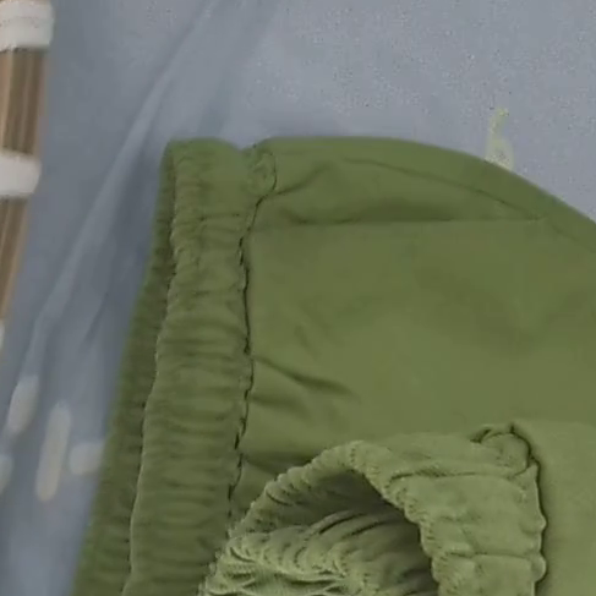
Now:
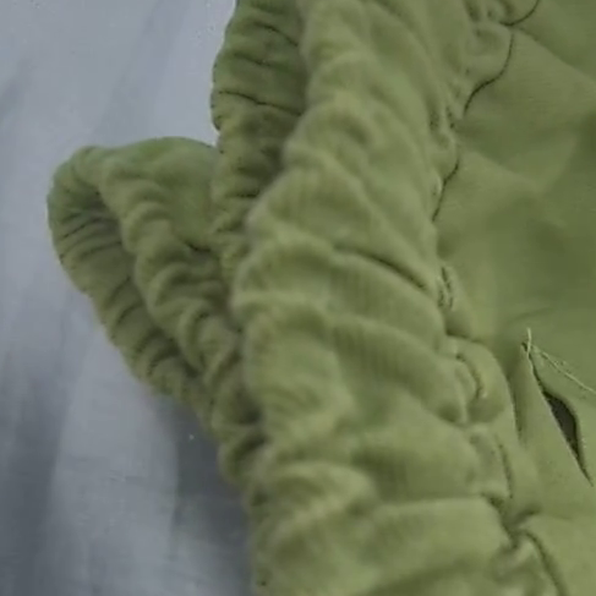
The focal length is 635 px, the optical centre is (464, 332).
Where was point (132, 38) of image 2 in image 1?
[241, 32]
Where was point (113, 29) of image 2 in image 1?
[230, 27]
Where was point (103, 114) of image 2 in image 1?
[219, 84]
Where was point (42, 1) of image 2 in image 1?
[190, 8]
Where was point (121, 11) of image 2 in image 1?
[237, 13]
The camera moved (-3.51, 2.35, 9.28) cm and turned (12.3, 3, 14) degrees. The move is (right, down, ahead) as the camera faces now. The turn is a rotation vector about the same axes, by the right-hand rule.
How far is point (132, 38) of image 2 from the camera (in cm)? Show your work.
Same point in image 1: (241, 32)
Lens distortion: too large to triangulate
Estimated depth ≈ 11.3 cm
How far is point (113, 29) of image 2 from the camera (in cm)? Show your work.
Same point in image 1: (230, 27)
Lens distortion: too large to triangulate
Estimated depth ≈ 10.9 cm
